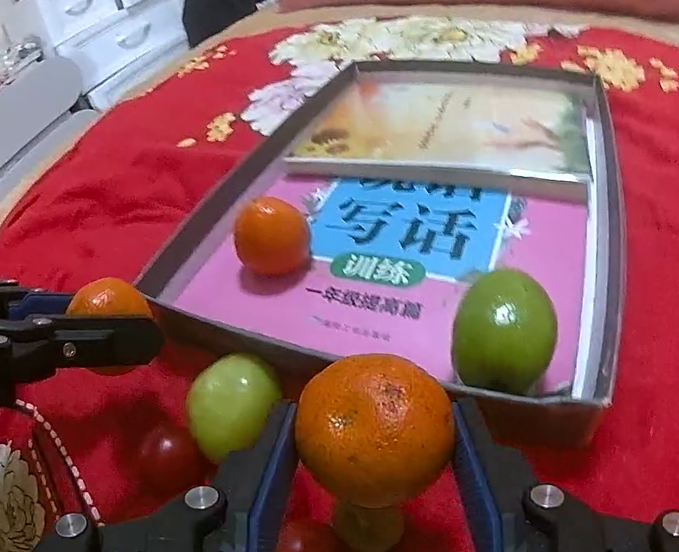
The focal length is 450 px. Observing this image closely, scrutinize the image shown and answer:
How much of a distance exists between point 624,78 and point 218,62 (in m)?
0.50

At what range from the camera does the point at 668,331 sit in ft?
0.53

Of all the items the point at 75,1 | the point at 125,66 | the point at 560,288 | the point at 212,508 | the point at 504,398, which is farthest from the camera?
the point at 125,66

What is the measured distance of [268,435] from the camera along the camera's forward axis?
0.10 metres

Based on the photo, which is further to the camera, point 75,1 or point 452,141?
point 75,1

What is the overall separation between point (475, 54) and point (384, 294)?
320 millimetres

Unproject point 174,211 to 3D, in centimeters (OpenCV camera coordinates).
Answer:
(-13.3, -5.2, 34.2)

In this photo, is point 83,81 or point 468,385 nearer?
point 468,385

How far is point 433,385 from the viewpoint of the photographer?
0.10 metres

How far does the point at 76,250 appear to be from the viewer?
32.3 centimetres

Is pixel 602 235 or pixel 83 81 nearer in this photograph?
pixel 602 235

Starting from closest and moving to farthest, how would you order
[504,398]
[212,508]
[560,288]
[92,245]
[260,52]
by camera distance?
[212,508] → [504,398] → [560,288] → [92,245] → [260,52]

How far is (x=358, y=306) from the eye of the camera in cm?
21.6

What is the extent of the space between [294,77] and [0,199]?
1004 mm

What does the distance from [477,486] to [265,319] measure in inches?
6.31

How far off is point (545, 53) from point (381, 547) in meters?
0.44

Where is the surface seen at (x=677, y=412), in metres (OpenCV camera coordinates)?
(0.133, 0.054, 0.135)

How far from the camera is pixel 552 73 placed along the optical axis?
316mm

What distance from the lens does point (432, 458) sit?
3.71 inches

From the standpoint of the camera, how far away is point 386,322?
8.09 inches

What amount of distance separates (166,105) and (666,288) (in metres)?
0.52

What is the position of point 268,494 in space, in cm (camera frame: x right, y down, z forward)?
(-1.5, 4.3, 8.0)

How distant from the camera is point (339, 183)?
293 mm
